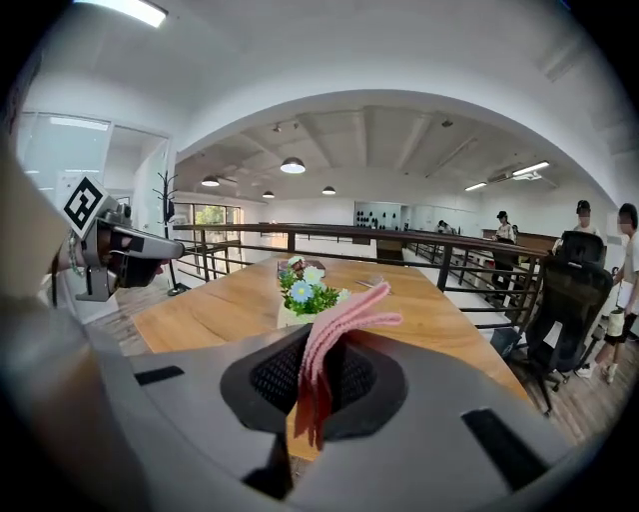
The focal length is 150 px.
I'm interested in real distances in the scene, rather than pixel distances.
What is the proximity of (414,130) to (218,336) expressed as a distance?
15.068ft

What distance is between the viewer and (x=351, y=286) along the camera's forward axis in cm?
62.3

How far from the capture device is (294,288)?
28.2cm

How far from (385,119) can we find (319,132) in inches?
66.46

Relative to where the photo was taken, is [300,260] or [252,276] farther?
[252,276]

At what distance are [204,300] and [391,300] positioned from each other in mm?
652

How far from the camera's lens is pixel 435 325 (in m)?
0.347

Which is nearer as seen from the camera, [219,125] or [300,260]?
[300,260]

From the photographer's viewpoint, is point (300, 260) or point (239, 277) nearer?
point (300, 260)

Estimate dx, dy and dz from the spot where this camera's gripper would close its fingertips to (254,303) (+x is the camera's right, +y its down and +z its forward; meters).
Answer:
(-0.203, 0.109, 0.342)

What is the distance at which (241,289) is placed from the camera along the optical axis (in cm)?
53.0

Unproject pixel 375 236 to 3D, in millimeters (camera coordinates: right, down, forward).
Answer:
(399, -115, 1043)

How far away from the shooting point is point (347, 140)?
12.036ft

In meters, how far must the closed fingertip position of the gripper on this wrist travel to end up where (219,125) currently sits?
2.230

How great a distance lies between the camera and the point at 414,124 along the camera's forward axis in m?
2.486

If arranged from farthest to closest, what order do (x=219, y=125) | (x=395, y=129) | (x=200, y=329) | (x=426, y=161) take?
(x=426, y=161)
(x=395, y=129)
(x=219, y=125)
(x=200, y=329)

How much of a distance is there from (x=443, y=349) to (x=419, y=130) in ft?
13.875

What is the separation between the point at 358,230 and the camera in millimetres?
1077

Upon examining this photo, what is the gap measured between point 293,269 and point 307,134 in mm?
4399

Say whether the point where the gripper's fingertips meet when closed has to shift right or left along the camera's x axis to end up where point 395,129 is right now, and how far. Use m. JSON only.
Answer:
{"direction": "right", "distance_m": 1.852}

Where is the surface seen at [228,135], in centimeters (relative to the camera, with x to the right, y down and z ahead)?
(-111.6, -142.1, 140.2)

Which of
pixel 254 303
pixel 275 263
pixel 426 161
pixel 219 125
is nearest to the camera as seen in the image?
pixel 254 303

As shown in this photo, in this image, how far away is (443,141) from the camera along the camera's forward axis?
8.331ft

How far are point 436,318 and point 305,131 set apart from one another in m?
4.430

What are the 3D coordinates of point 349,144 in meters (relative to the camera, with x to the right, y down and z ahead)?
(0.874, -3.157, 3.849)

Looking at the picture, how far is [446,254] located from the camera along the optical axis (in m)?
0.913

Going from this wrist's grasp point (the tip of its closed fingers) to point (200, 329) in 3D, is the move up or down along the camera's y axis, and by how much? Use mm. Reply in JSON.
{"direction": "down", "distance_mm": 138}
